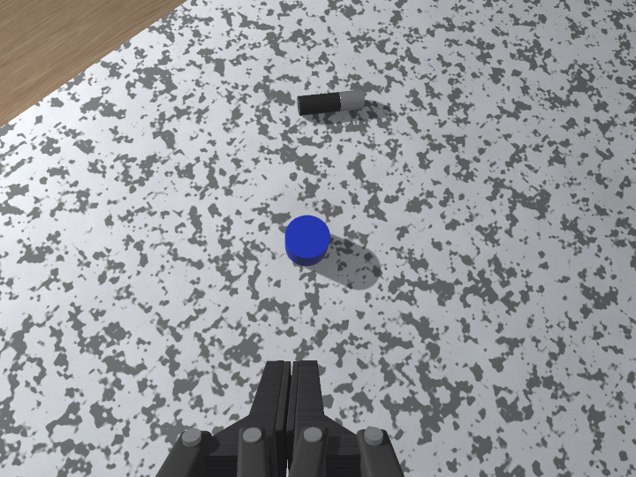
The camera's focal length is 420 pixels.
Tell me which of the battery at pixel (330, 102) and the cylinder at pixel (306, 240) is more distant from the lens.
The battery

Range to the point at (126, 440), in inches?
9.8 in

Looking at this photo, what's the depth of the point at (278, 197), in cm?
30.2 cm

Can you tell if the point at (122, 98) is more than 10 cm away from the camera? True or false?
True

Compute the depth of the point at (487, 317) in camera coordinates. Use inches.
11.2 in

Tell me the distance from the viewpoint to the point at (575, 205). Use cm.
31.5 cm

